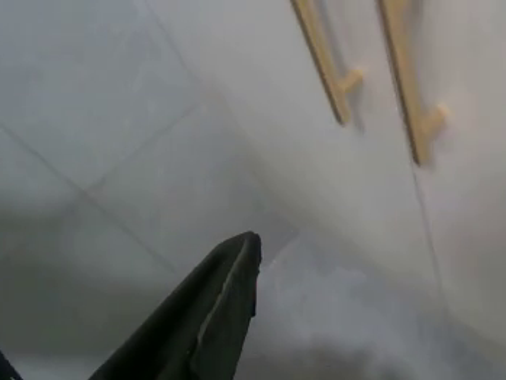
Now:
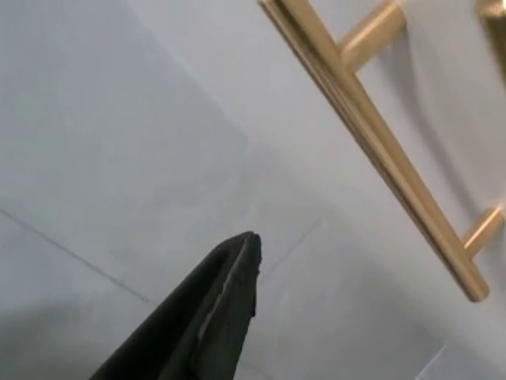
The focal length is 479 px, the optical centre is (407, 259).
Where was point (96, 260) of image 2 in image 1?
out of view
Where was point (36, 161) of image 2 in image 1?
out of view
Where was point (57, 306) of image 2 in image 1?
out of view
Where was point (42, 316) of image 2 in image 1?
out of view
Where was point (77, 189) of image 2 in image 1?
out of view
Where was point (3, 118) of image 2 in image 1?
out of view
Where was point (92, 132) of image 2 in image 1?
out of view
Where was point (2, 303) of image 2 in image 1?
out of view
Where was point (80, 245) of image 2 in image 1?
out of view
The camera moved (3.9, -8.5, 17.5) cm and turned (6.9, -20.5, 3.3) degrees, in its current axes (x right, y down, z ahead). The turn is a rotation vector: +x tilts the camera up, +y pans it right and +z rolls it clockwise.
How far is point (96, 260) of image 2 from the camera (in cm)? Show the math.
Same point in image 1: out of view, so can't triangulate
Depth by eye ≈ 66.8 cm
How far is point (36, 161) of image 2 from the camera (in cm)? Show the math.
Same point in image 1: out of view, so can't triangulate
Depth by eye ≈ 58.9 cm
